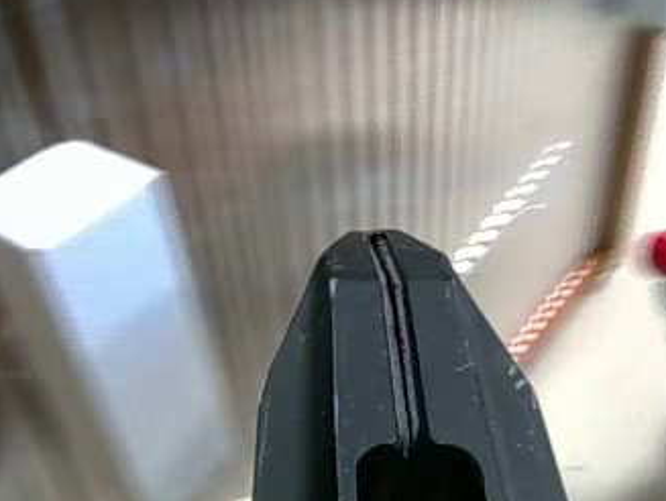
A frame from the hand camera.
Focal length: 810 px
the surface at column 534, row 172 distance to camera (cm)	24.8
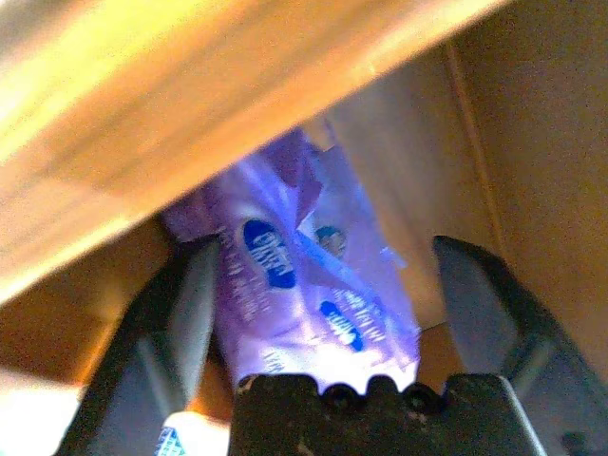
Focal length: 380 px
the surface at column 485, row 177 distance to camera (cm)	21.4
